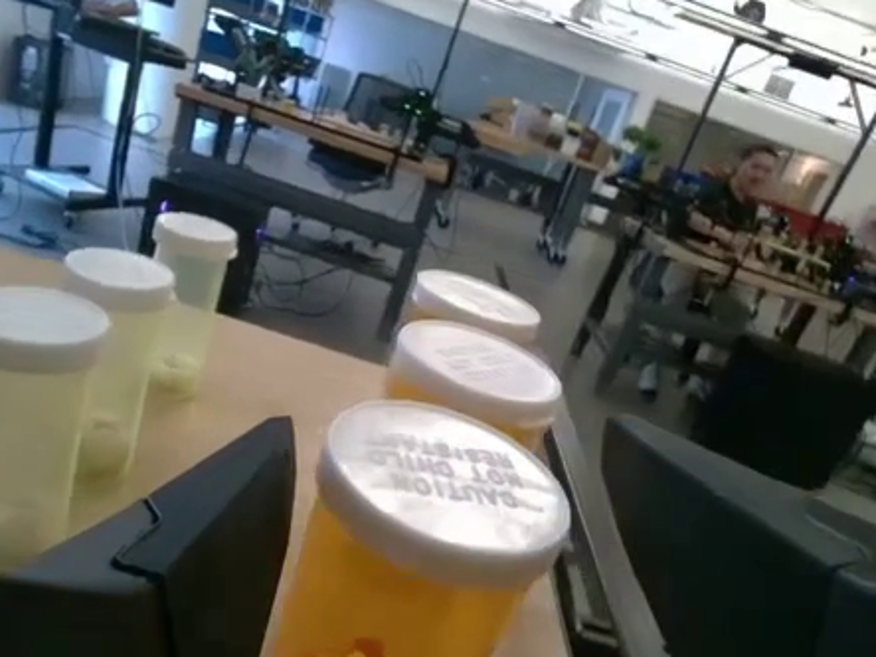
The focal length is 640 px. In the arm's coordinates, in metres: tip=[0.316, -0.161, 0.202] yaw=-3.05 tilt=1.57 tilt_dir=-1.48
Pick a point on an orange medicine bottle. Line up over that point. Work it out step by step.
Orange medicine bottle: pixel (439, 515)
Going straight down, the gripper lands at: (457, 451)
Error right in the image ≈ -0.004 m
Error up in the image ≈ -0.017 m
Image right, in the arm's axes = (cos(yaw), sin(yaw)) = (cos(-3.05), sin(-3.05)) = (-0.996, -0.091)
Image up, in the arm's axes = (-sin(yaw), cos(yaw)) = (0.091, -0.996)
Move = error right · image right + error up · image up = -0.004 · (-0.996, -0.091) + (-0.017) · (0.091, -0.996) = (0.002, 0.017) m
Goal = tip + move = (0.316, -0.161) + (0.002, 0.017) = (0.318, -0.144) m
Length of the move = √(0.002² + 0.017²) = 0.017 m
Already lined up (within 0.02 m)? 0.017 < 0.02, so yes
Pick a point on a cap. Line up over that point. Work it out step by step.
Cap: pixel (461, 363)
Going straight down, the gripper lands at: (457, 451)
Error right in the image ≈ 0.008 m
Error up in the image ≈ 0.054 m
Image right, in the arm's axes = (cos(yaw), sin(yaw)) = (cos(-3.05), sin(-3.05)) = (-0.996, -0.091)
Image up, in the arm's axes = (-sin(yaw), cos(yaw)) = (0.091, -0.996)
Move = error right · image right + error up · image up = 0.008 · (-0.996, -0.091) + 0.054 · (0.091, -0.996) = (-0.003, -0.055) m
Goal = tip + move = (0.316, -0.161) + (-0.003, -0.055) = (0.313, -0.216) m
Length of the move = √((-0.003)² + (-0.055)²) = 0.055 m
Already lined up (within 0.02 m)? 0.055 ≥ 0.02, so no
